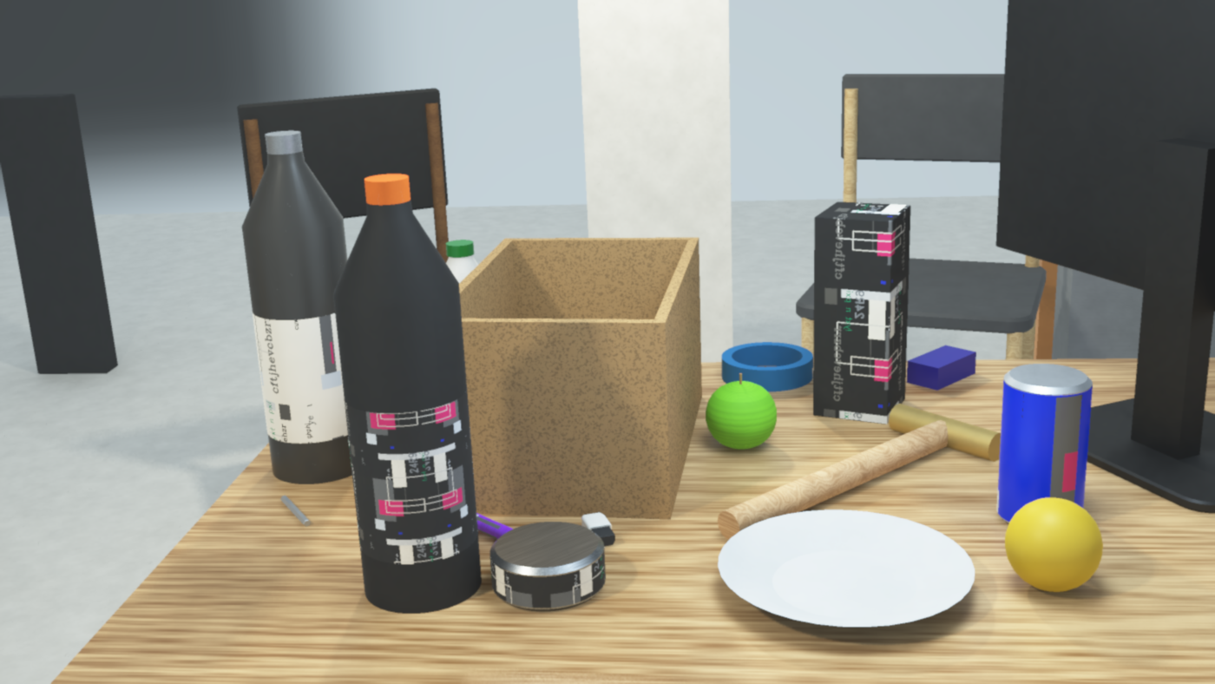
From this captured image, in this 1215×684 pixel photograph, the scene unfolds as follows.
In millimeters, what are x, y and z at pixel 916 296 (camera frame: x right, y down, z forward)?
(596, -88, 2518)

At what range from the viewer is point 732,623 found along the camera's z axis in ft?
3.007

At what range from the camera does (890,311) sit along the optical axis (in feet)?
4.062

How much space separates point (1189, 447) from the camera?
1.135m

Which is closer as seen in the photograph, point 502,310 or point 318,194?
point 318,194

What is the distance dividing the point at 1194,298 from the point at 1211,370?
0.332 metres

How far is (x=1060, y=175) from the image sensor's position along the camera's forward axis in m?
1.251

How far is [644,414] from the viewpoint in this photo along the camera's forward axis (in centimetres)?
105.8

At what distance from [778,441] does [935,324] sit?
1.255 m

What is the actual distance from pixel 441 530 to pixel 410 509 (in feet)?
0.096

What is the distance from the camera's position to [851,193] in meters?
2.785

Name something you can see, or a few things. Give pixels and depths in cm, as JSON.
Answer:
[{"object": "bottle", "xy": [407, 411], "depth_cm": 90.2}]

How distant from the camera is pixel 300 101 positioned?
2680mm

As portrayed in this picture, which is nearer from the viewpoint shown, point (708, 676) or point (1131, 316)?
point (708, 676)

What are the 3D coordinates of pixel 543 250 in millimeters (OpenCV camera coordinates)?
(-65, -93, 1334)

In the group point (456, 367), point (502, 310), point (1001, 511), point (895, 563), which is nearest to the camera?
point (456, 367)

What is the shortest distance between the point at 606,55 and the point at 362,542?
1893 millimetres

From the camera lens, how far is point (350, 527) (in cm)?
109.3
